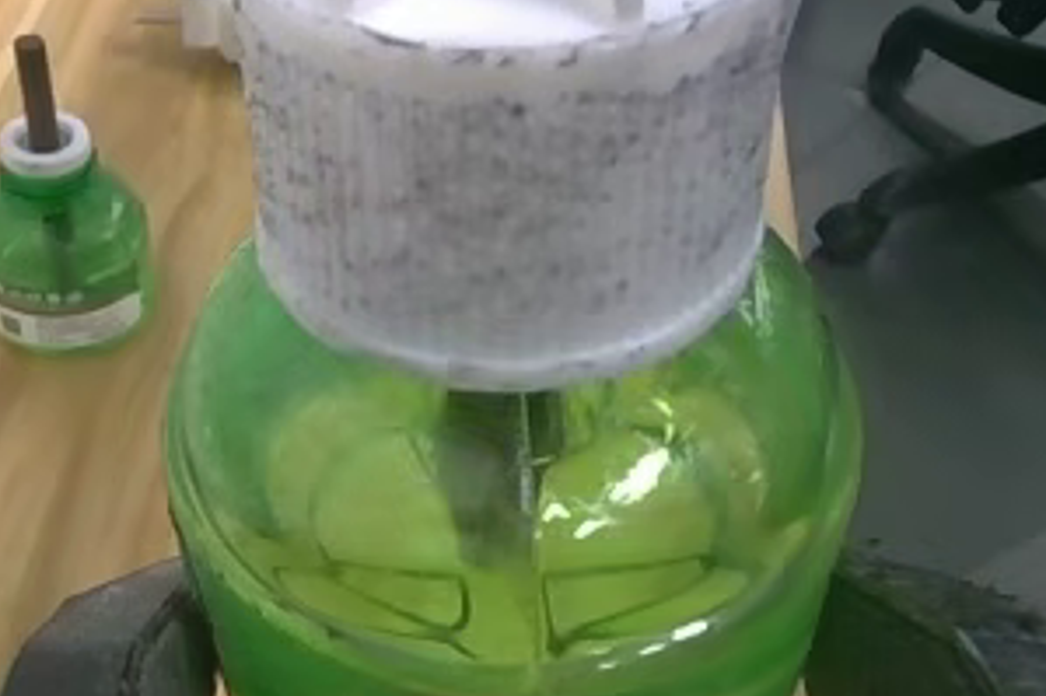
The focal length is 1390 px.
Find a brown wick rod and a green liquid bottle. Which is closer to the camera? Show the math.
Brown wick rod: pixel (36, 96), depth ≈ 31.2 cm
Green liquid bottle: pixel (512, 620), depth ≈ 7.6 cm
Depths: 7.6 < 31.2
Closer to the camera: green liquid bottle
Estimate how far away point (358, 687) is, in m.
0.080
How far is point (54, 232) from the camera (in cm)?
32.9
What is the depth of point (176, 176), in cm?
39.2
